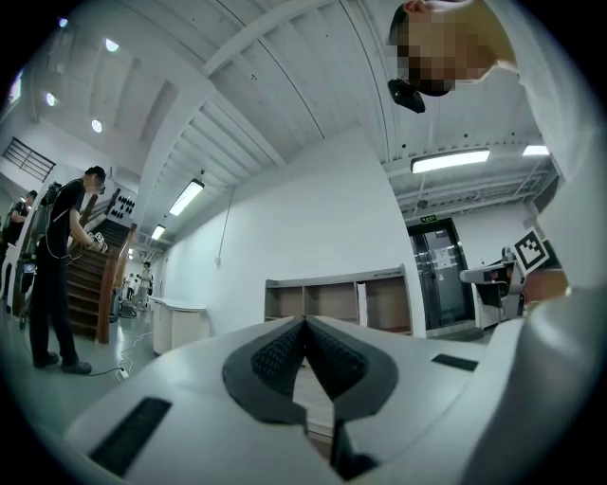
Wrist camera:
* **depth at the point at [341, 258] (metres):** 0.93
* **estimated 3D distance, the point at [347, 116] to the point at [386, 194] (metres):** 1.07
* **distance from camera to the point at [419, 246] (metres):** 2.81
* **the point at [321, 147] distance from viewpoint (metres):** 1.42
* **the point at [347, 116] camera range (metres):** 1.20
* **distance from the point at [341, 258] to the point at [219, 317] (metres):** 1.47
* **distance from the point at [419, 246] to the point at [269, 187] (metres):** 3.45
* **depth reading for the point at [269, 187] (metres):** 1.63
